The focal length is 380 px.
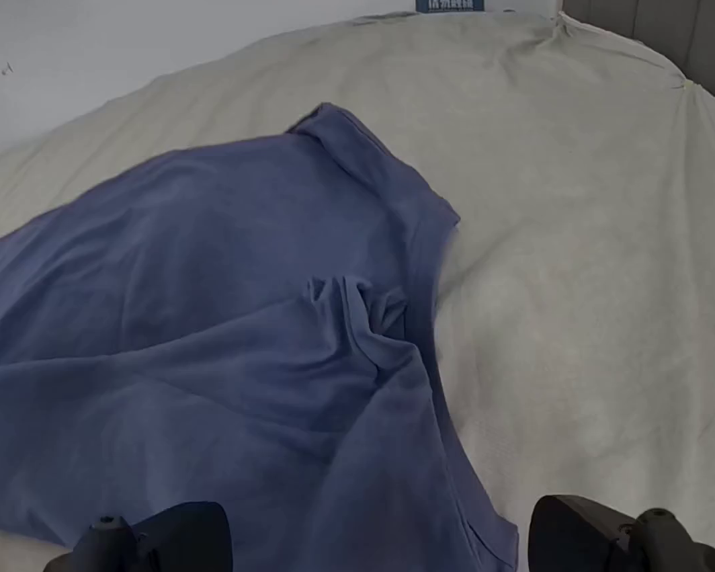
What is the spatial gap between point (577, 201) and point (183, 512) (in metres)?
0.292

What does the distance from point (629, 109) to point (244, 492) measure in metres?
0.507

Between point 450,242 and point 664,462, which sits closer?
point 664,462

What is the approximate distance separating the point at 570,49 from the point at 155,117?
2.198 feet

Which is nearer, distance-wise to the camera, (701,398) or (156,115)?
(701,398)

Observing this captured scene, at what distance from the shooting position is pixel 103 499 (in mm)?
185

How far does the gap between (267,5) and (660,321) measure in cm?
103.5

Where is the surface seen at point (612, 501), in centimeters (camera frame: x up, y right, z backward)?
(-9.2, 11.2, -12.4)

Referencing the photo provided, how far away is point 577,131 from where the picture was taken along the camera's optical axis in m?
0.309

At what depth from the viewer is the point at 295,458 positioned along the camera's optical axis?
0.606 ft

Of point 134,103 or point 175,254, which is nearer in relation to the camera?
point 175,254

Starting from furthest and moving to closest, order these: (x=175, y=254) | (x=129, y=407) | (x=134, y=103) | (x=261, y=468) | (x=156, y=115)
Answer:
(x=134, y=103)
(x=156, y=115)
(x=175, y=254)
(x=129, y=407)
(x=261, y=468)

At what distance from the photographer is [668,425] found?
5.40 inches

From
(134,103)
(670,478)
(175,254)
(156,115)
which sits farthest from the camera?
(134,103)

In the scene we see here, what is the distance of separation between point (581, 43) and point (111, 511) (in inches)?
33.18

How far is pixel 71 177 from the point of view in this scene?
0.453 meters

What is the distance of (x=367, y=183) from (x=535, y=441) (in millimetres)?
195

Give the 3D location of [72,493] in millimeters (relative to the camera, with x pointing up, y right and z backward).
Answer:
(-132, -198, -186)

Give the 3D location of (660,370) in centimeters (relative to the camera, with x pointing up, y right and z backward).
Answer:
(-4.1, 16.0, -15.6)

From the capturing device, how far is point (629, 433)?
141 mm

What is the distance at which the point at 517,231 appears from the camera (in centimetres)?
23.4

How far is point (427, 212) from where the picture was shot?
0.214 m

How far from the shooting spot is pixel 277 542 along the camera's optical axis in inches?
6.17
